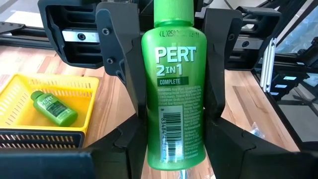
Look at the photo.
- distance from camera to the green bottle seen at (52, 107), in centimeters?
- 29.4 centimeters
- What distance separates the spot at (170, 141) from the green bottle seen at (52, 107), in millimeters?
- 294 millimeters
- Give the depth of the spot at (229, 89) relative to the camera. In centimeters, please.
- 44.8 centimeters
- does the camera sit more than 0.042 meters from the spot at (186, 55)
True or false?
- True
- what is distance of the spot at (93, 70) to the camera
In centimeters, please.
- 40.9 centimeters
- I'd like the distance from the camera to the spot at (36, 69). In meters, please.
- 0.380 meters
